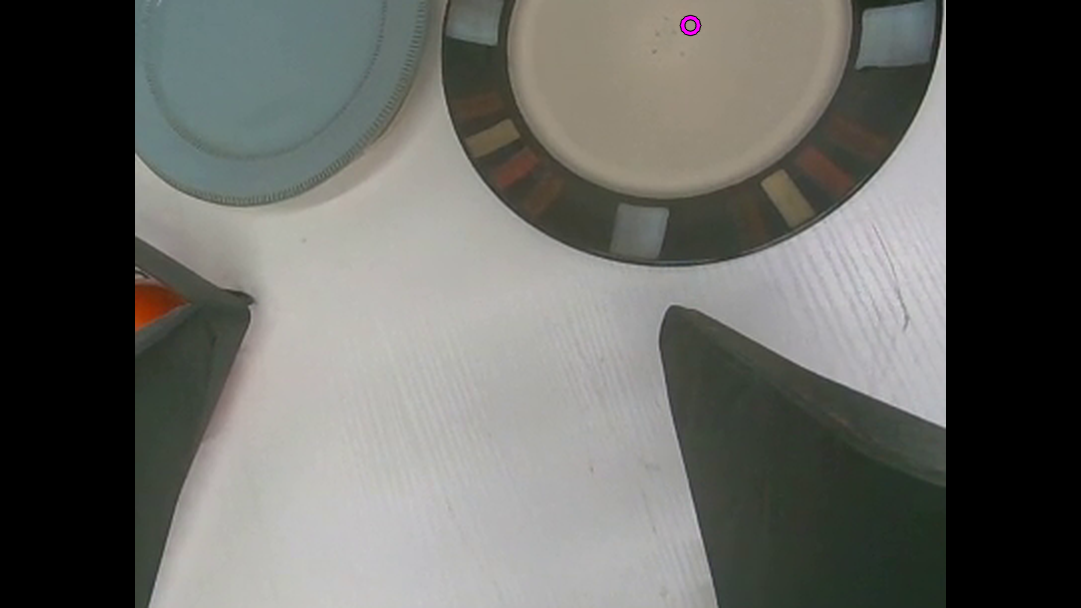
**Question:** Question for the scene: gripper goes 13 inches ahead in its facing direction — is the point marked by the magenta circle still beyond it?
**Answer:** No.

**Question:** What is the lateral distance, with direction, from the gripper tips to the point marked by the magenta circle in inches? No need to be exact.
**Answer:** Right 5 inches.

